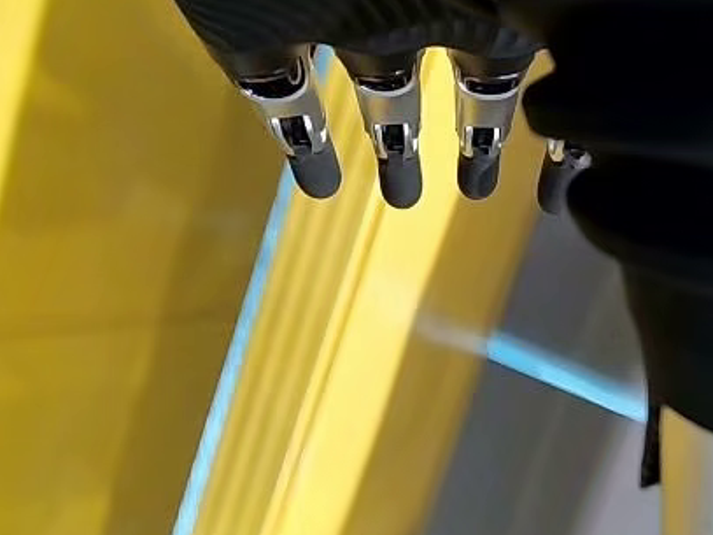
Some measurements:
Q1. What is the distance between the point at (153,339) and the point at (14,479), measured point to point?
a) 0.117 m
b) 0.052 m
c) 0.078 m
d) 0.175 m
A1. d)

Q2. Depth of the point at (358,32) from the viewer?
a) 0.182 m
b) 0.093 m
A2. b)

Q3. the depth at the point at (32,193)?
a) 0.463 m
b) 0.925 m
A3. a)

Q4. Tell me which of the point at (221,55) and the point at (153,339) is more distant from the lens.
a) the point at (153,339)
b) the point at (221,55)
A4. a)

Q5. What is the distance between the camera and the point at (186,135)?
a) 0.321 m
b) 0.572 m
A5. b)

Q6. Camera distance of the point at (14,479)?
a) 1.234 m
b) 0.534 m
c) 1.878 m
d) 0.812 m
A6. b)

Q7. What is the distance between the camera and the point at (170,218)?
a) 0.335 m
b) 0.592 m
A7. b)

